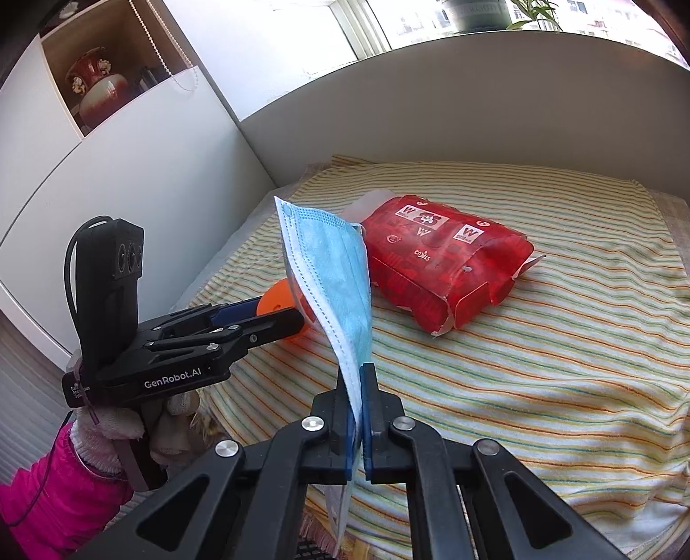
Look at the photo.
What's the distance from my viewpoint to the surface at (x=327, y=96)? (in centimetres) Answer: 38.8 cm
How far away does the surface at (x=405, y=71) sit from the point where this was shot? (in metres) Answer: 0.287 m
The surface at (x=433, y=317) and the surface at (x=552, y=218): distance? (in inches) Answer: 6.4 in
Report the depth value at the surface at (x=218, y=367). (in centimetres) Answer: 12.2 cm
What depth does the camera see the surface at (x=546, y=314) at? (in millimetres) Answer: 141 mm
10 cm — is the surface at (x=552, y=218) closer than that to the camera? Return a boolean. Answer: False
